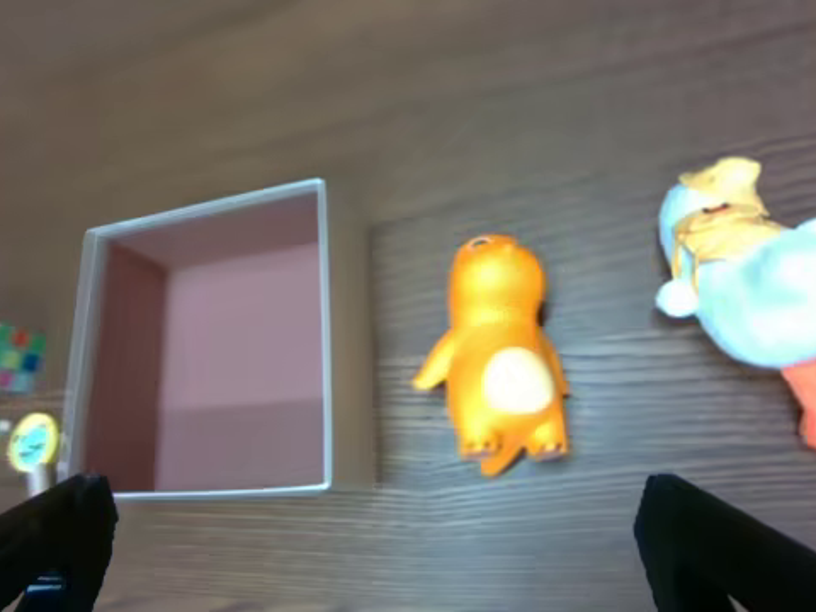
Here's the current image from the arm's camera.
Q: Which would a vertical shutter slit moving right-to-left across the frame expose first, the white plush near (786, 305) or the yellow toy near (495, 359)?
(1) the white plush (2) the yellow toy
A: 1
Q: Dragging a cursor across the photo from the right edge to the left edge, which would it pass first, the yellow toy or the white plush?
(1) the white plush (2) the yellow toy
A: 1
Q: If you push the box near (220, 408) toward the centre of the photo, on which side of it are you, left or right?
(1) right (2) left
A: 2
